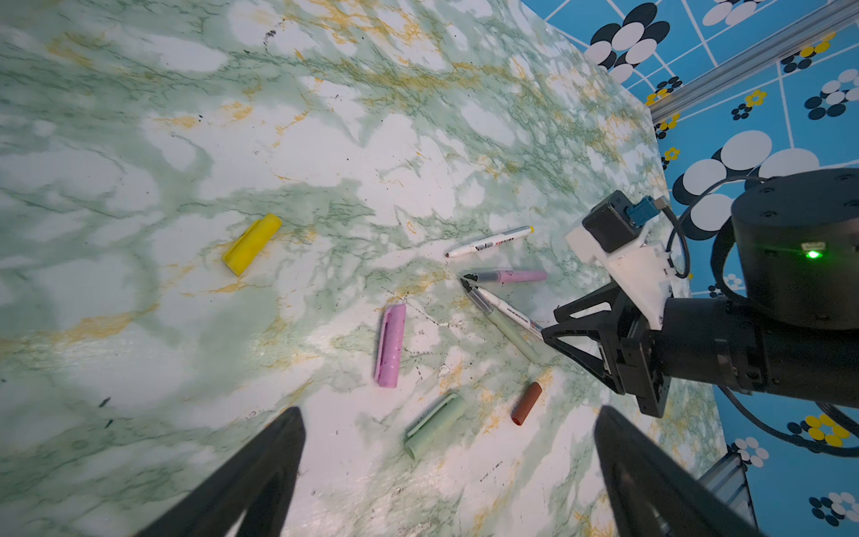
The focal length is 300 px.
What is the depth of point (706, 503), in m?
0.062
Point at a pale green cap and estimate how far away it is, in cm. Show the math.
Location: (435, 424)
Edge pixels: (406, 449), (460, 395)
Apparent span = √((460 − 406)² + (449 − 395)²) = 76 px
Real span ≈ 5.7 cm
Depth = focal length × real span / apparent span = 300 × 5.7 / 76 = 22.5 cm
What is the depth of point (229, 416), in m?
0.172
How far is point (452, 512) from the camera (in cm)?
23.4
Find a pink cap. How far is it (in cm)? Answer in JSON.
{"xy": [389, 345], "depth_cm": 22.5}
